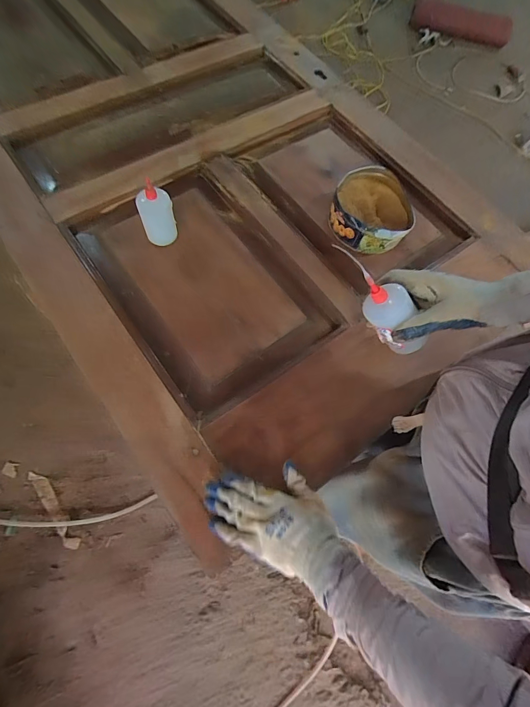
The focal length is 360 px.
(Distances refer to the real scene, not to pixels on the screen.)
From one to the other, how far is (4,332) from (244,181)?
1.076m

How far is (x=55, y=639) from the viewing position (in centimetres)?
99.6

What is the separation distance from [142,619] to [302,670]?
0.472 meters

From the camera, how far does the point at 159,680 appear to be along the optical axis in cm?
97.7

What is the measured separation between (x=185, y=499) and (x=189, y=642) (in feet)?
2.646

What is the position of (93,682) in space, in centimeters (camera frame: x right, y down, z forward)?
(-45.8, 87.8, 96.1)

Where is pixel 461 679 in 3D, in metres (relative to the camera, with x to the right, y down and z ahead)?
(0.147, 0.243, 0.269)

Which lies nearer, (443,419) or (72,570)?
(443,419)

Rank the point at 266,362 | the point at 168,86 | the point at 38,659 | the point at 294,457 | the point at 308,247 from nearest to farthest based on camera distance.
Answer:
the point at 294,457
the point at 266,362
the point at 308,247
the point at 168,86
the point at 38,659

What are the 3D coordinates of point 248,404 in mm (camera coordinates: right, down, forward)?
(-25, 76, 542)

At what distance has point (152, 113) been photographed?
2.456 ft

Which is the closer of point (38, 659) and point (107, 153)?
point (107, 153)

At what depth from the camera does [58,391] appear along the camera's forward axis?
1.272 metres

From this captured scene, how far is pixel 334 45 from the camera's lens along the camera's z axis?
6.372 ft

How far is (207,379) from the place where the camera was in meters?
0.565

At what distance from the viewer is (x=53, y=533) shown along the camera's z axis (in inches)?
43.64

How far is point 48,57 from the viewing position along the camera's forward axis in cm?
85.5

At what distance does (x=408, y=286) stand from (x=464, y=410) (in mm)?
152

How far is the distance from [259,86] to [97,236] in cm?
54.8

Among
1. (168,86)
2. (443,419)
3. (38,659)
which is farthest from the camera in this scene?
(38,659)

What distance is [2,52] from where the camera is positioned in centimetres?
84.3

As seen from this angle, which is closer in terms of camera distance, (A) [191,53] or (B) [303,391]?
(B) [303,391]

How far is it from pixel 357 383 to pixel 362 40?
7.487 ft
